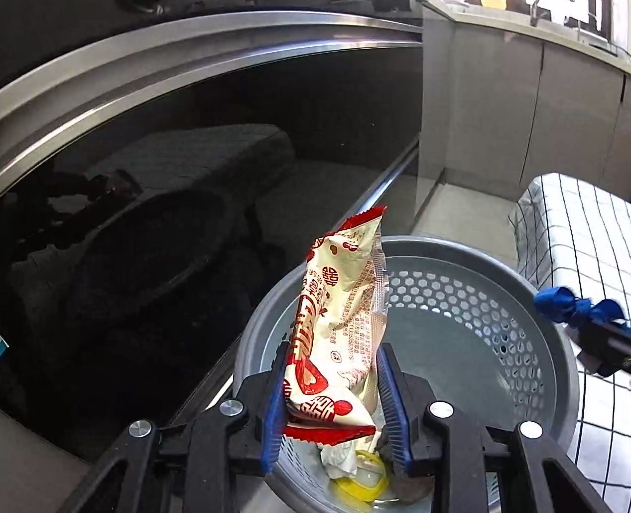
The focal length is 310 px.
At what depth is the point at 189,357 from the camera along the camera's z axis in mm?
265

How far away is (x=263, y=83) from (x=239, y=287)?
20.0 cm

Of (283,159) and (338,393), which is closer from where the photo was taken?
(338,393)

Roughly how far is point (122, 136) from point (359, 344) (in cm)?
18.2

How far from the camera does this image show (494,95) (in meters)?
0.919

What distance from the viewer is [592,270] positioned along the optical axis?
0.256 metres

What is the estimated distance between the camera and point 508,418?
22.6cm

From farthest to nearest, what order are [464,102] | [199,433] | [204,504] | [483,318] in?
[464,102], [483,318], [199,433], [204,504]

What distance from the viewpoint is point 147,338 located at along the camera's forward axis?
21.9 centimetres

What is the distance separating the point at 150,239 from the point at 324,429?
181 millimetres

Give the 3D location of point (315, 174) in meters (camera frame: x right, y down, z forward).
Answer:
(0.000, -0.101, 0.367)

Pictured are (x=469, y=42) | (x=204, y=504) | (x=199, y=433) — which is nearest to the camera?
(x=204, y=504)

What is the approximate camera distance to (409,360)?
1.181ft

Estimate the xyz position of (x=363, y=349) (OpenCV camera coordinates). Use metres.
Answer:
(0.020, 0.038, 0.122)

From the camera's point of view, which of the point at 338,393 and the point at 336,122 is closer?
the point at 338,393

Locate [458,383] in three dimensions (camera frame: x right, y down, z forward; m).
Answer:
(0.175, 0.155, 0.323)

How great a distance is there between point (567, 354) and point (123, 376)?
1.174 ft

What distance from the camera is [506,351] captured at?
0.254m

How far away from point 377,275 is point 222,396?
246 mm

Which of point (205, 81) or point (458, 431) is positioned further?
point (205, 81)

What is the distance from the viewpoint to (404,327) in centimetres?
34.1

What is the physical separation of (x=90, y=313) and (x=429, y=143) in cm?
93.2

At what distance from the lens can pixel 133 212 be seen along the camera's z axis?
0.182 m
